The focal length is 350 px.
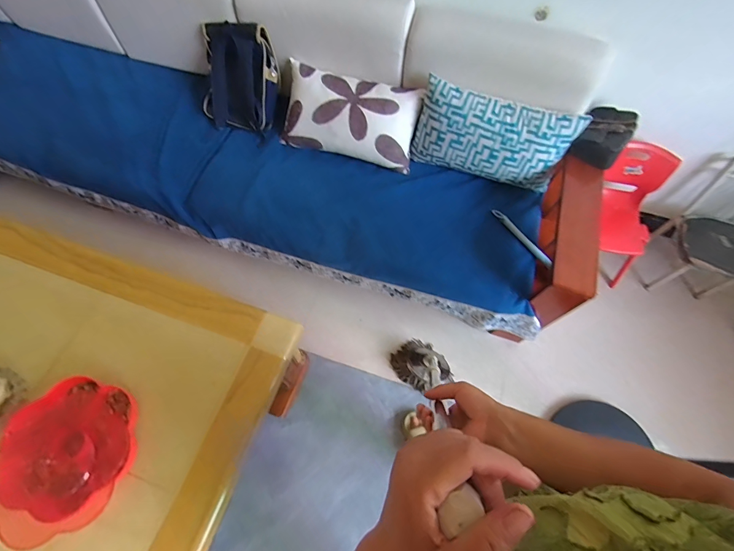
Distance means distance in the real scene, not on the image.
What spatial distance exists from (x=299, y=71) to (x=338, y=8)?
22.9cm

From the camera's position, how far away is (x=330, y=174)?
48.11 inches

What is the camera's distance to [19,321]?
0.911m

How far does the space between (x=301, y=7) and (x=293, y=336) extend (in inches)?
42.48

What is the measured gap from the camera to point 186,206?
122.0 centimetres

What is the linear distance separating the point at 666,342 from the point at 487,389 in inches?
38.28

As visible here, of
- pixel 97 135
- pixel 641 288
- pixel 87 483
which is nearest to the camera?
pixel 87 483

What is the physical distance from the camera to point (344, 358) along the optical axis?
4.564ft

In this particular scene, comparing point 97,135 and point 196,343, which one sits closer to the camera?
point 196,343

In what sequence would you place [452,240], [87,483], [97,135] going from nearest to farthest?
[87,483], [452,240], [97,135]

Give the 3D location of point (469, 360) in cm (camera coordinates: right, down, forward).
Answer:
(38.6, 32.1, 132.9)

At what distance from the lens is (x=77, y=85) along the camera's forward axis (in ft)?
4.614

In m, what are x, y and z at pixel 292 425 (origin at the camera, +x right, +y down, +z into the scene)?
(-0.265, 0.532, 1.252)

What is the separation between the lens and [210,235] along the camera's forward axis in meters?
1.273

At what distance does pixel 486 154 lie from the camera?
3.752 feet

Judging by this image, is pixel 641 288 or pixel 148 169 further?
pixel 641 288

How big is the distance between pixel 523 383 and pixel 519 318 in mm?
328

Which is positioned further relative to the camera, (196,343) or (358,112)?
(358,112)

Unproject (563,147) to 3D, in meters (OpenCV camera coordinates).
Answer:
(0.612, -0.399, 1.097)

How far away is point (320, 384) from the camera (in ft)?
4.280

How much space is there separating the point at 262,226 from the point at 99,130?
30.42 inches

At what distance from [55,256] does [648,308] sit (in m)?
2.244

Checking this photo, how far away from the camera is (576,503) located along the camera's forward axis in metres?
0.257
